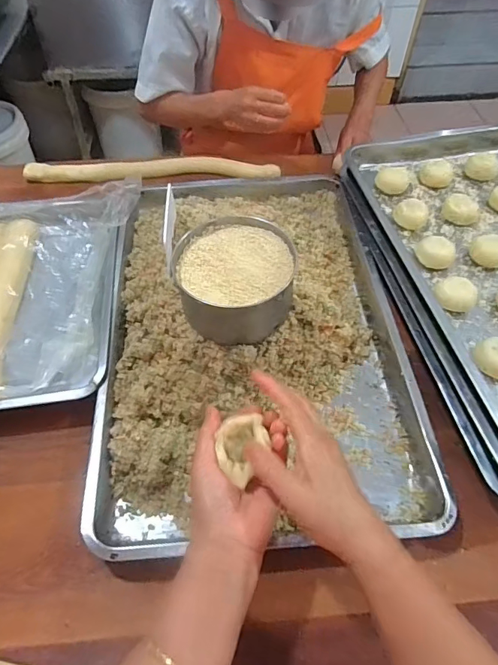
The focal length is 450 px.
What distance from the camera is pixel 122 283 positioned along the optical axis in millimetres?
661

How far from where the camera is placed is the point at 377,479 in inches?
21.06

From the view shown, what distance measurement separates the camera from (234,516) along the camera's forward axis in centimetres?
36.8

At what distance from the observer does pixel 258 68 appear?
0.841 metres

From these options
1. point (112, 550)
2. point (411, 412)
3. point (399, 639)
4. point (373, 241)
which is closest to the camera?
point (399, 639)

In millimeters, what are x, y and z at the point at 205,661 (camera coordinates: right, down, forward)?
(-32, 236, 330)

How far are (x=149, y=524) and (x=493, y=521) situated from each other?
38.4 centimetres

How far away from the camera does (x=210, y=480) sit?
1.253 ft

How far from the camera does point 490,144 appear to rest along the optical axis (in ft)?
2.773

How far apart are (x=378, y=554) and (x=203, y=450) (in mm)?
158

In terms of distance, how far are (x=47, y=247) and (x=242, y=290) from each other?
0.404 metres

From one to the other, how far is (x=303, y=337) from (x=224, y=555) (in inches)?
11.10

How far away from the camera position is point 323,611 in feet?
1.512

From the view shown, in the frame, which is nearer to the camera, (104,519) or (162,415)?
(104,519)

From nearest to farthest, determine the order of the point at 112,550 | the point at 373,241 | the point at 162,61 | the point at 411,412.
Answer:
the point at 112,550, the point at 411,412, the point at 373,241, the point at 162,61

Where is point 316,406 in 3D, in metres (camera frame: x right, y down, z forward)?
(0.087, 0.096, 0.587)

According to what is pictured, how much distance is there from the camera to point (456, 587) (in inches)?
18.92

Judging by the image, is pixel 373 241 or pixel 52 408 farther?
pixel 373 241

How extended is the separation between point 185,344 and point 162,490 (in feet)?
0.558

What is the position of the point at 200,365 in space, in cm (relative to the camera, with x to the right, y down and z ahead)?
(-5.8, 3.8, 53.0)

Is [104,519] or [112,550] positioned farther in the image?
[104,519]

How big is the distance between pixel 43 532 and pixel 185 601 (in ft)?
0.802

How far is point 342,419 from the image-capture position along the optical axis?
58.0cm
